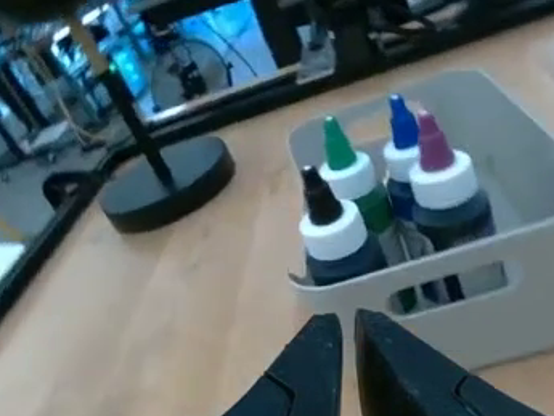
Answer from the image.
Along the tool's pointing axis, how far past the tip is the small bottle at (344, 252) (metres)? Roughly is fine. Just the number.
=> 0.12
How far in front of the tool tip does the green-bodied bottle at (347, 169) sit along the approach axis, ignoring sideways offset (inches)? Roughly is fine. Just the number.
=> 6
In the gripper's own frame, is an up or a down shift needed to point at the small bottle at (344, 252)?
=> down
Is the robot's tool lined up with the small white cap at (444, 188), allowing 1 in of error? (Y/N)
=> N.
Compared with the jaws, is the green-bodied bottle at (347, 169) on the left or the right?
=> right
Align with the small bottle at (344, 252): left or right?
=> right
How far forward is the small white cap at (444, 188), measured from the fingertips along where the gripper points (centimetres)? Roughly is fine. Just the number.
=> 12
